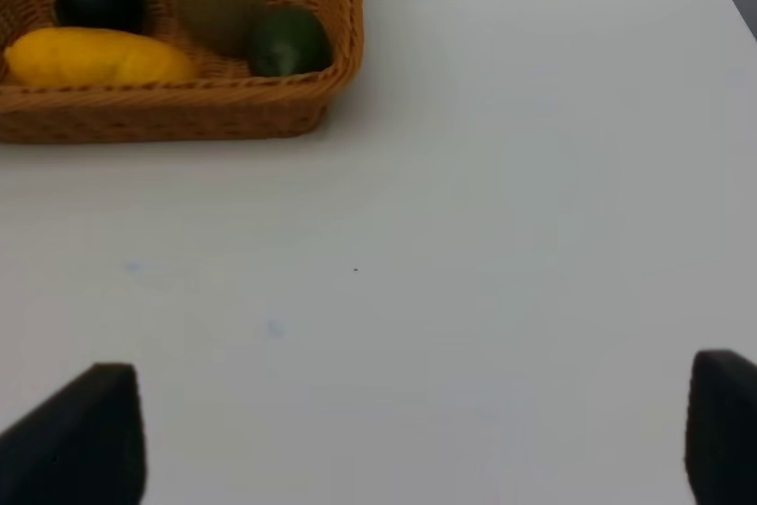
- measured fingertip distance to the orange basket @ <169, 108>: 39.1 cm.
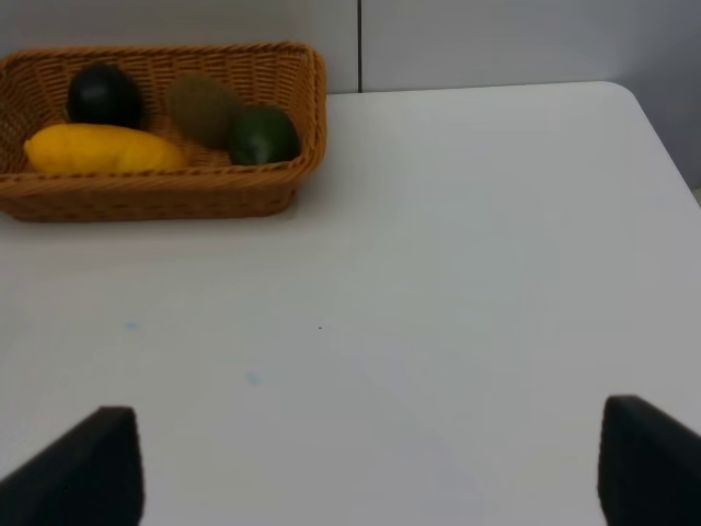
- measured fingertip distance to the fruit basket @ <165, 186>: 37.2 cm.
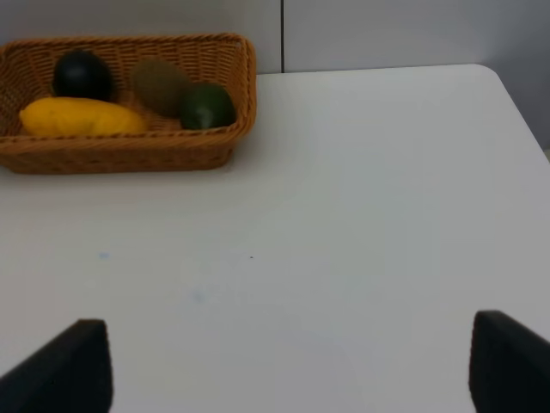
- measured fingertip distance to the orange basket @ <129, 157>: 40.0 cm.
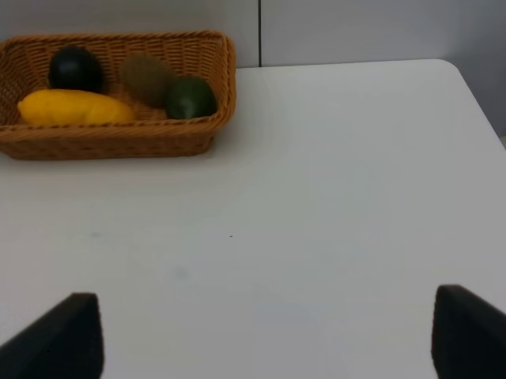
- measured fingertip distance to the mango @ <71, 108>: 42.9 cm.
